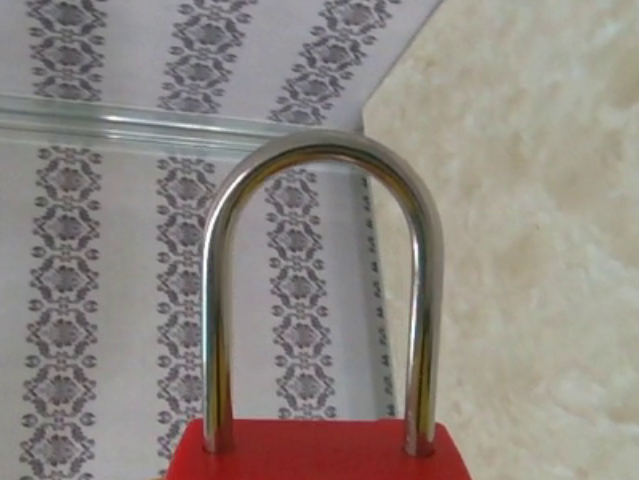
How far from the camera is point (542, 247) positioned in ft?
1.534

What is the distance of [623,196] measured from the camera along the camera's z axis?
403 mm

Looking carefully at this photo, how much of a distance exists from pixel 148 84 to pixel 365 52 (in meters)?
0.238

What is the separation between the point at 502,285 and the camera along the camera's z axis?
0.507 m

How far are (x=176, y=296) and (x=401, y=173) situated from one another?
0.642m

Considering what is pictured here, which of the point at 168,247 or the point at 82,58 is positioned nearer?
the point at 82,58

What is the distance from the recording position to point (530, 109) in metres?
0.490

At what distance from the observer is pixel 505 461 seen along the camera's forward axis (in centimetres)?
48.7

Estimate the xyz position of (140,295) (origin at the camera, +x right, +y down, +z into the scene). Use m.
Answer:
(-0.199, 0.061, 0.685)

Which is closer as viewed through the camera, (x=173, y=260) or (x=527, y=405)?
(x=527, y=405)

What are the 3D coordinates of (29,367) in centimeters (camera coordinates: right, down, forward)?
(-29.6, 12.9, 61.5)

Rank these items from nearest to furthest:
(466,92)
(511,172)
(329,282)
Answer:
(511,172) < (466,92) < (329,282)

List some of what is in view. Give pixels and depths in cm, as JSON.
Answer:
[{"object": "table", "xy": [614, 215], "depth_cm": 40.8}]

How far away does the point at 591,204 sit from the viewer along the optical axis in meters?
0.427

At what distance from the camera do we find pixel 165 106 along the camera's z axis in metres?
0.736

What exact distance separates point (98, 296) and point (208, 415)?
24.68 inches

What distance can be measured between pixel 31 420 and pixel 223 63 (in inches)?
16.44

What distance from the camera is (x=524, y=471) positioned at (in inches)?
18.31
